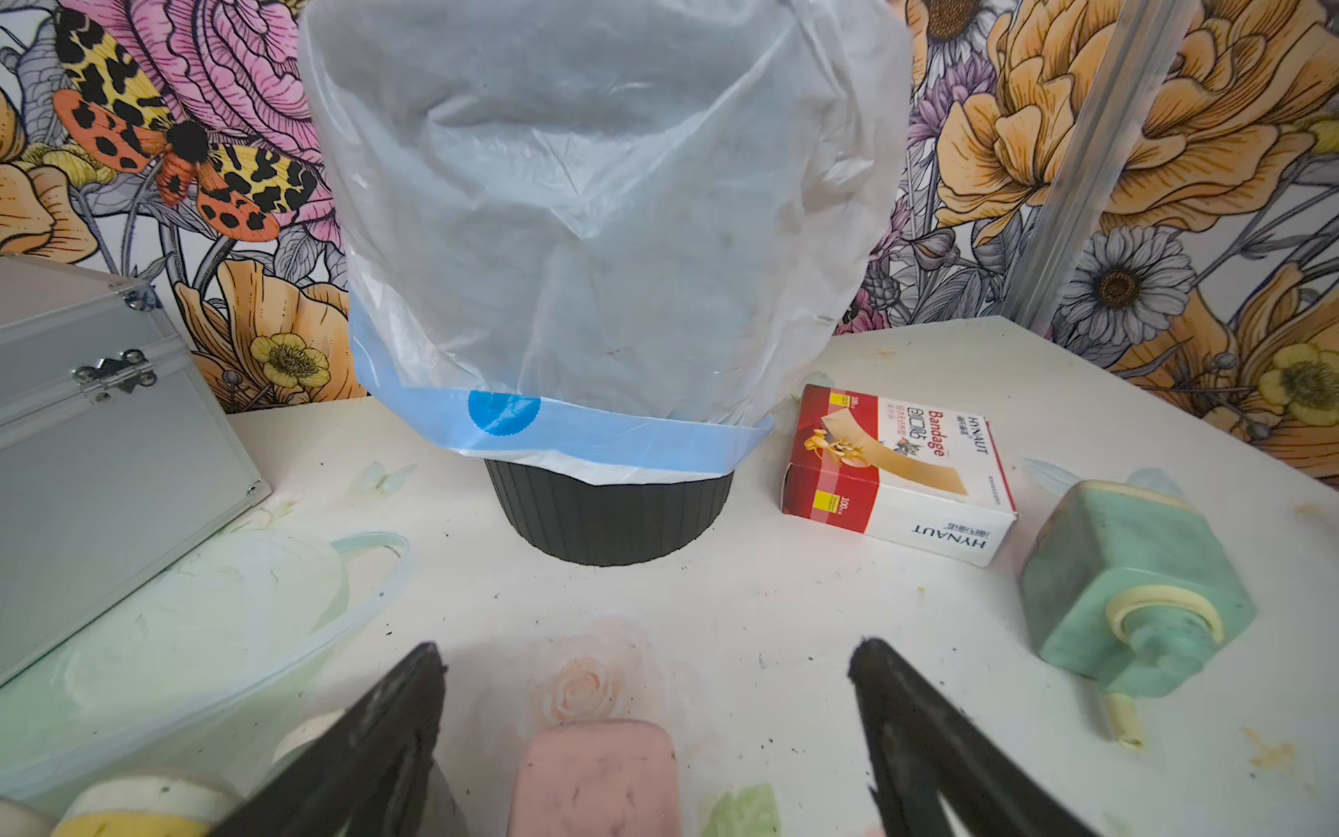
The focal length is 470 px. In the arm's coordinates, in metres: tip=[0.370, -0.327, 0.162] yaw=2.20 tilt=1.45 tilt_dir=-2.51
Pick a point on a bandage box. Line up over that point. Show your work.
Bandage box: pixel (895, 472)
Spot straight below the gripper: (660, 823)
Gap right in the picture ≈ 0.157 m
Gap up in the picture ≈ 0.183 m
Picture right, in the arm's axes = (cos(yaw), sin(yaw)) = (cos(2.20), sin(2.20)) = (-0.589, 0.808)
Picture up, in the arm's axes = (-sin(yaw), cos(yaw)) = (-0.808, -0.589)
Move = gap right × picture right + gap up × picture up = 0.157 × (-0.589, 0.808) + 0.183 × (-0.808, -0.589) = (-0.240, 0.019) m
Target = tip + move = (0.370, -0.327) + (-0.240, 0.019) = (0.130, -0.308) m
Distance to move = √((-0.240)² + 0.019²) = 0.241 m
Lined up to begin with (within 0.02 m)? 0.241 ≥ 0.02, so no
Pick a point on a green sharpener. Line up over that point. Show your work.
Green sharpener: pixel (1137, 600)
Spot straight below the gripper: (660, 823)
Gap right in the picture ≈ 0.213 m
Gap up in the picture ≈ 0.076 m
Picture right, in the arm's axes = (cos(yaw), sin(yaw)) = (cos(2.20), sin(2.20)) = (-0.589, 0.808)
Picture up, in the arm's axes = (-sin(yaw), cos(yaw)) = (-0.808, -0.589)
Move = gap right × picture right + gap up × picture up = 0.213 × (-0.589, 0.808) + 0.076 × (-0.808, -0.589) = (-0.187, 0.127) m
Target = tip + move = (0.370, -0.327) + (-0.187, 0.127) = (0.183, -0.200) m
Distance to move = √((-0.187)² + 0.127²) = 0.226 m
Lined up to begin with (within 0.02 m)? 0.226 ≥ 0.02, so no
